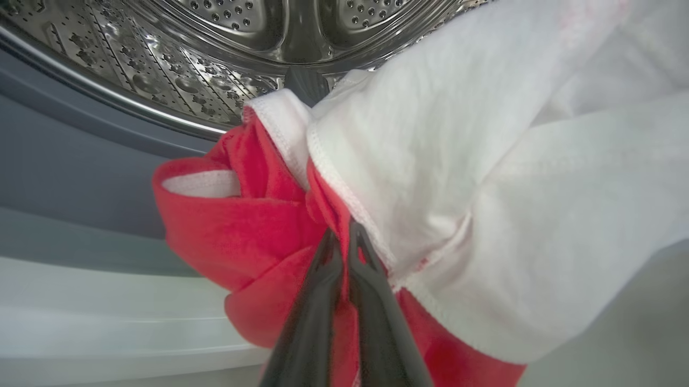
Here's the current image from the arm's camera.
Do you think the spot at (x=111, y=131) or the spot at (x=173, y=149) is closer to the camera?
spot at (x=111, y=131)
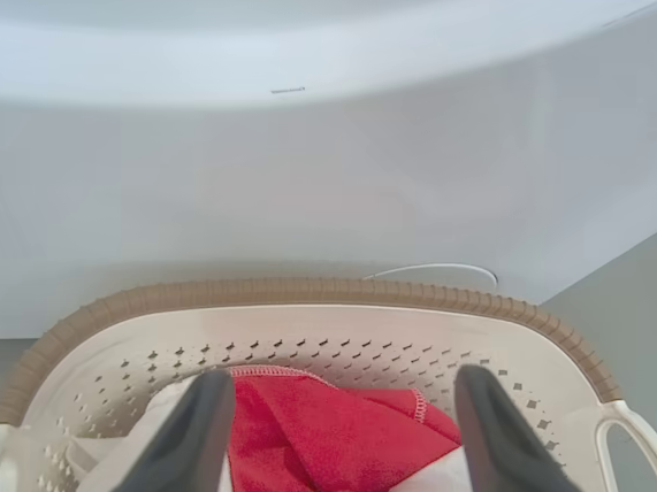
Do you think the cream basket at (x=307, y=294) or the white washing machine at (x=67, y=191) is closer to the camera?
white washing machine
